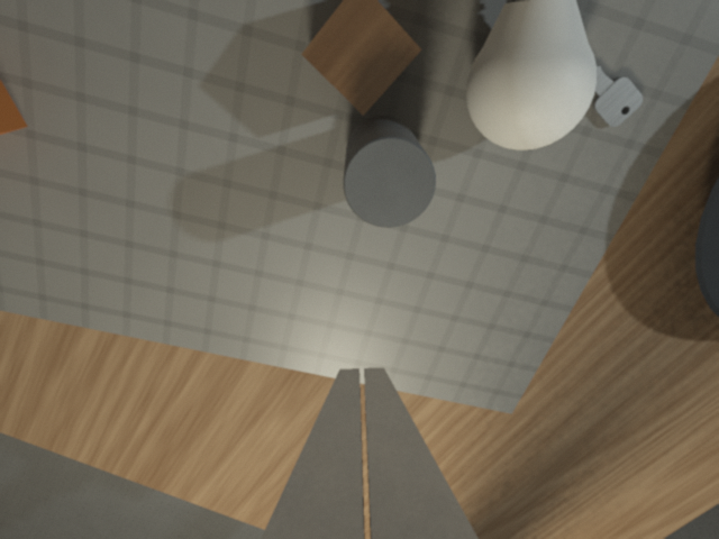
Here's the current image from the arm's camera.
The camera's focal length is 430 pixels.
please estimate depth for the bulb located at [533, 74]
In this image, the depth of the bulb located at [533, 74] is roughly 15.9 centimeters.
I'd like to know which is nearer the camera: the spot at pixel [249, 537] or the block located at [361, 51].
Looking at the spot at pixel [249, 537] and the block located at [361, 51], what sits nearer the lens is the block located at [361, 51].
camera distance: the spot at pixel [555, 377] less than the key located at [615, 99]? Yes or no?
No
At what distance from the camera does the cylinder located at [387, 173] appear?
Relative to the camera, the cylinder located at [387, 173] sits at a depth of 16.6 centimeters.
